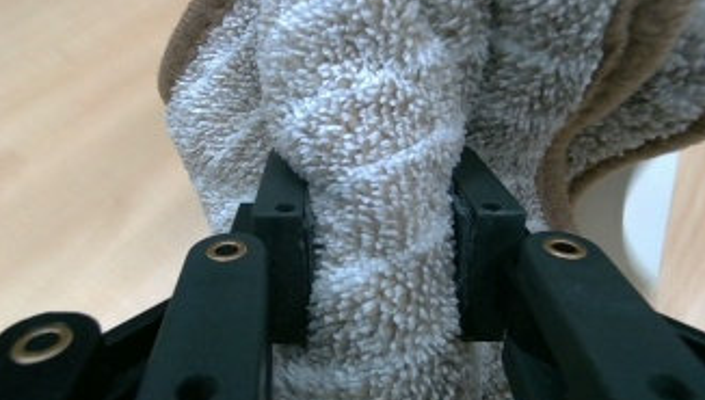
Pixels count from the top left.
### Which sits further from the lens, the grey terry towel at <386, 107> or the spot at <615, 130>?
the spot at <615, 130>

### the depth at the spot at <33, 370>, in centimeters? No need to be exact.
5 cm

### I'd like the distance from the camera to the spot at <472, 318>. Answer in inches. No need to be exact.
3 in

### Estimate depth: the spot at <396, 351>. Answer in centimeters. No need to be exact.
8 cm

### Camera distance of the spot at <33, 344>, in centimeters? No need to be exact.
6 cm

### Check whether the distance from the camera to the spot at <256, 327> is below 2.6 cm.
no

